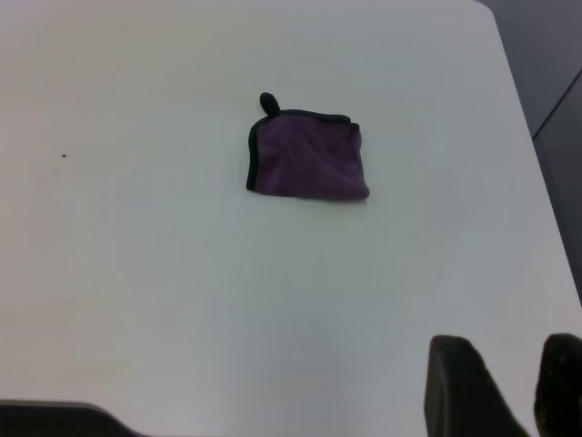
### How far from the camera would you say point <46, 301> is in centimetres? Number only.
49

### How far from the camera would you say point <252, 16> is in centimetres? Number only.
72

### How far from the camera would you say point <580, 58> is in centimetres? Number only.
78

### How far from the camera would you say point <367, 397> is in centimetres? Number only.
47

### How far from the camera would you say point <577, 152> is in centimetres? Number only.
77

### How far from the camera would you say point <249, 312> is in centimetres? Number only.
50

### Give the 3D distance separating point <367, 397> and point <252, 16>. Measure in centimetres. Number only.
49

